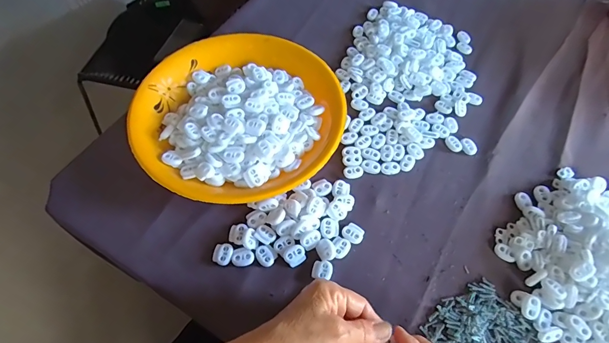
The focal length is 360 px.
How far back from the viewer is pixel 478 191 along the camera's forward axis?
0.416 meters

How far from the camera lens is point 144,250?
0.376 m

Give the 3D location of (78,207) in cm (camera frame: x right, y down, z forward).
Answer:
(-24.5, 3.9, 39.6)

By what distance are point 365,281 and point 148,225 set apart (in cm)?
23.3

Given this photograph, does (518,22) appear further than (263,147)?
Yes

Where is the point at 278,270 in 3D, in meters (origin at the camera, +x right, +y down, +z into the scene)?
(-0.026, 0.099, 0.365)

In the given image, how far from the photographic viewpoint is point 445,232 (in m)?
0.390

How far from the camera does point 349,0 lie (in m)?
0.587

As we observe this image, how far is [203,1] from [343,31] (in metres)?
0.441

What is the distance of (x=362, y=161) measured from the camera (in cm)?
43.0

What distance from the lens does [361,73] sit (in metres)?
0.494

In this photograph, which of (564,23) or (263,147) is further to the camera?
(564,23)

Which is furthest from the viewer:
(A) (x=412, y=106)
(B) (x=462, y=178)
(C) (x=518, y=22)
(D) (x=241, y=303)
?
(C) (x=518, y=22)

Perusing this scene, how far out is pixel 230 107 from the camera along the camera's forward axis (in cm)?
42.1

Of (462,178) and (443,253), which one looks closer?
(443,253)

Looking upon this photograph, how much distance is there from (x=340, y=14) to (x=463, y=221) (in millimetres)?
366

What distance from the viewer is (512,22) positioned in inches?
22.27

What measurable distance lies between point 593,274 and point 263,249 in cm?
31.1

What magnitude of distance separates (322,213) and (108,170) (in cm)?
24.8

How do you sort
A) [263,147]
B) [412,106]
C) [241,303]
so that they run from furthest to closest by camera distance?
[412,106] → [263,147] → [241,303]

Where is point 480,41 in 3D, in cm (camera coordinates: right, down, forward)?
(26.1, -19.3, 54.2)

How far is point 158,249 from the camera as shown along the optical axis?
37.7 cm

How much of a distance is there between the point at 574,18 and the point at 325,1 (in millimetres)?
395
